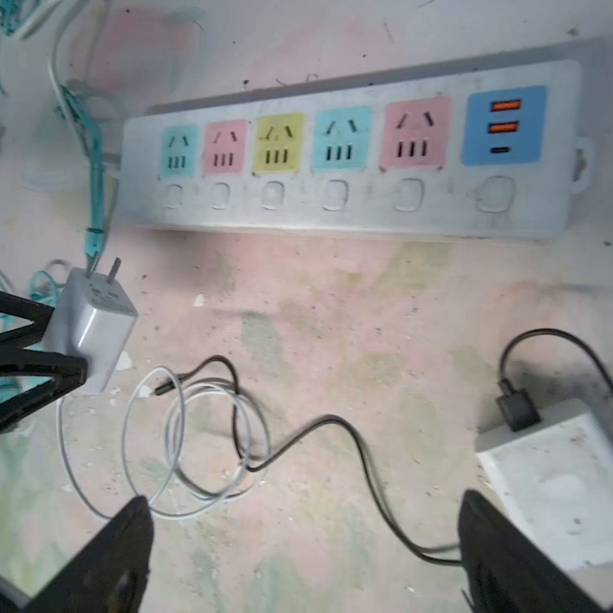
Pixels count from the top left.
[request] How far off is the power strip at [444, 156] from the fingertips in each gripper direction?
[reply] 7.5 centimetres to the right, 6.5 centimetres up, 13.9 centimetres forward
[request] How far left or right of the fingertips is the white plug at [94, 313]?
[reply] 10.4 centimetres to the left
[request] Give the depth of the white plug at [94, 313] relative to the camera.
[reply] 18.5 centimetres
